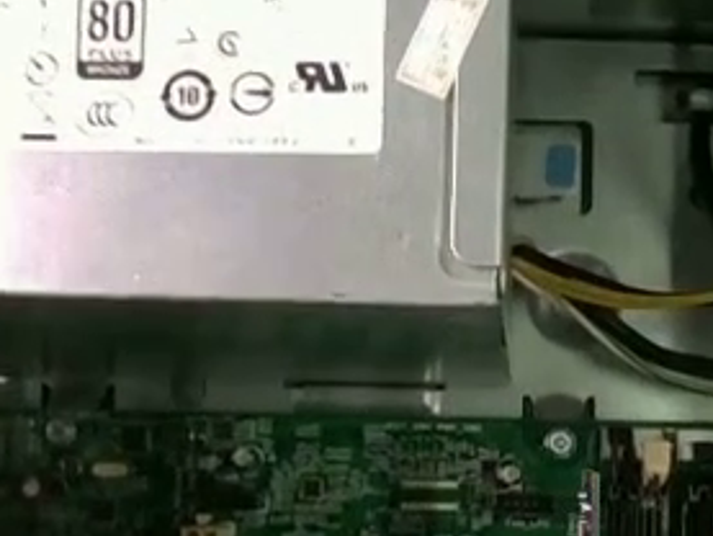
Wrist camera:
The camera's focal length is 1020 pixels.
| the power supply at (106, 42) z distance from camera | 14 centimeters |
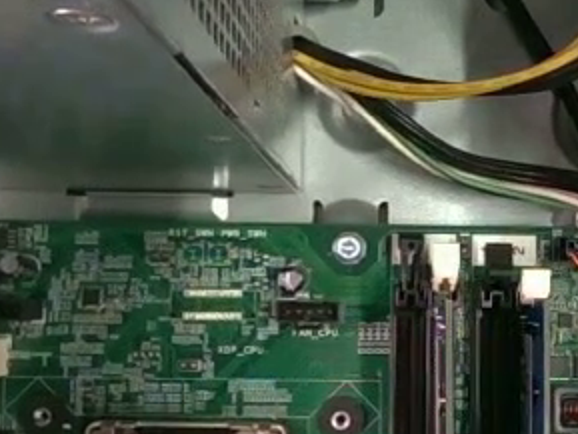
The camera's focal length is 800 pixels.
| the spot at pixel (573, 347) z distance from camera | 19 centimeters |
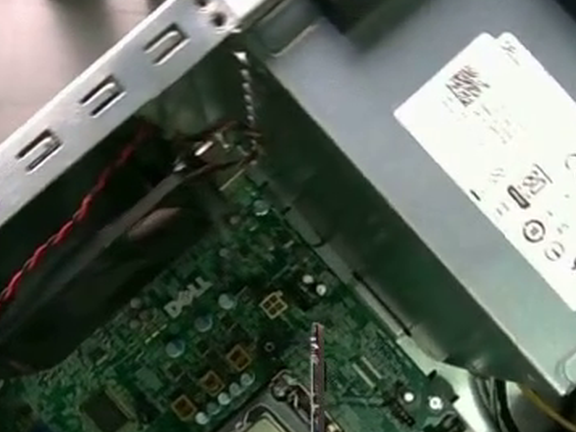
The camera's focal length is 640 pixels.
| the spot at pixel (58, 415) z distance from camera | 31 centimeters |
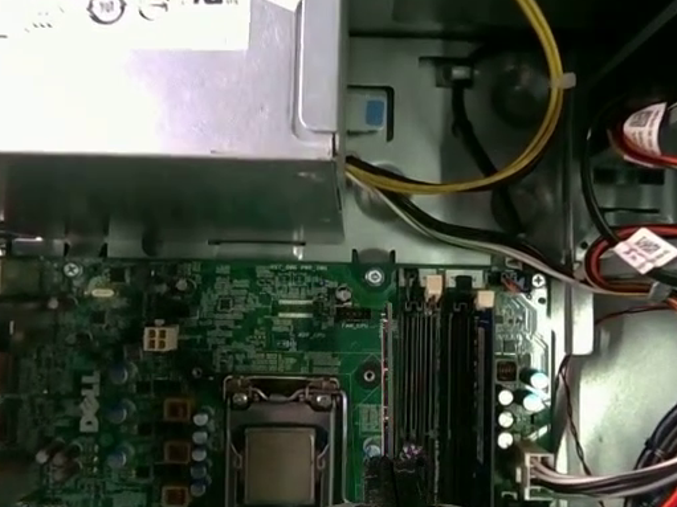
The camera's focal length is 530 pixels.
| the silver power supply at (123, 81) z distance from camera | 9 centimeters |
